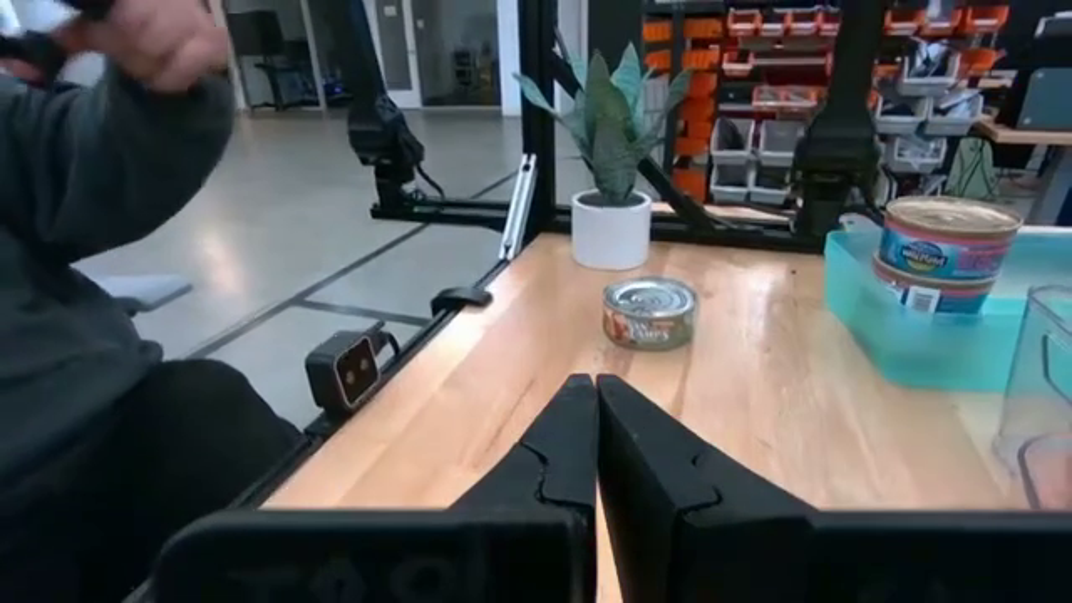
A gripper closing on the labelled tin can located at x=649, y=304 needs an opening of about 78 millimeters.
